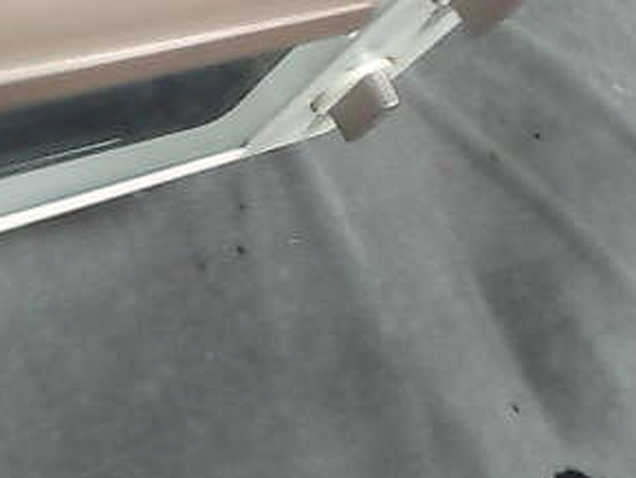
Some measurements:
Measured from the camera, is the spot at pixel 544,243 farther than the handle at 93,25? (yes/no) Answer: yes
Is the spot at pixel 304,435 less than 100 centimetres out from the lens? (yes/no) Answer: yes
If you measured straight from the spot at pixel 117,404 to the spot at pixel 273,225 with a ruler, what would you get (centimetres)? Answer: In the real scene, the spot at pixel 117,404 and the spot at pixel 273,225 are separated by 12.7 centimetres, point to point.
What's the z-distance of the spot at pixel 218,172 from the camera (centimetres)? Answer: The estimated depth of the spot at pixel 218,172 from the camera is 46.6 centimetres.
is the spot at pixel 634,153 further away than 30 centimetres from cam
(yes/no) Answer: yes
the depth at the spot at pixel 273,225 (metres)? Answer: Along the camera's viewing axis, the spot at pixel 273,225 is 0.471 metres out.
